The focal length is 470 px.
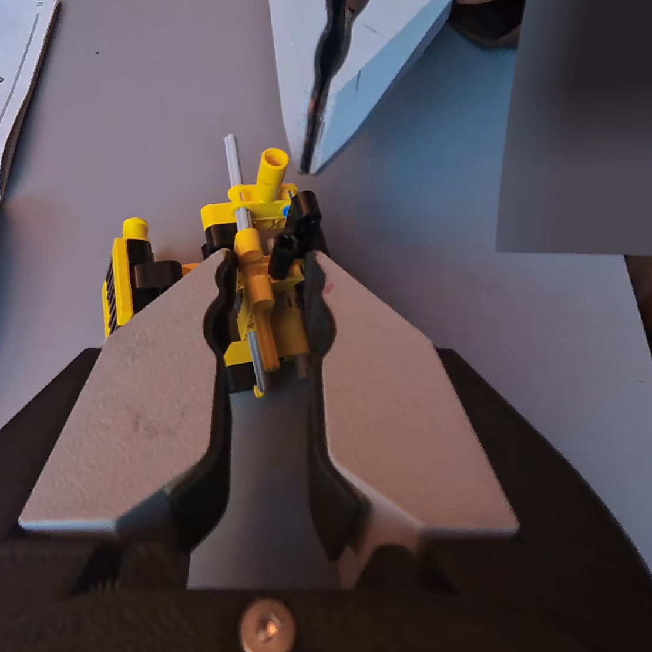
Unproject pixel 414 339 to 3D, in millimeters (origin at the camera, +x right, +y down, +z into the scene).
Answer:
(17, 2, 100)

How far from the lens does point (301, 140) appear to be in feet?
0.498

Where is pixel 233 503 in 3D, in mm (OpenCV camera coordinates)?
(-31, 55, 151)

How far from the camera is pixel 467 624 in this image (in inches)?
2.14

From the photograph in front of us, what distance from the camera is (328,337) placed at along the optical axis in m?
0.102

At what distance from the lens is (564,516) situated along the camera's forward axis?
0.071 meters

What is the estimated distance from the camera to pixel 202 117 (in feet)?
0.667

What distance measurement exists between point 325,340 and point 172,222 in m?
0.109

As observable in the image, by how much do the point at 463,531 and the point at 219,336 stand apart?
6.0 centimetres

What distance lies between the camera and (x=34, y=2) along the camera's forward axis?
206 millimetres

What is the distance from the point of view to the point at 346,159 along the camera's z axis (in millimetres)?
210

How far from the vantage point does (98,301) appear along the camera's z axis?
164 mm

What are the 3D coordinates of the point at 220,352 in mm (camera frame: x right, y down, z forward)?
(-24, 5, 104)

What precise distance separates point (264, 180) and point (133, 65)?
128 millimetres

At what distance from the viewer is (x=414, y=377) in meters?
0.091
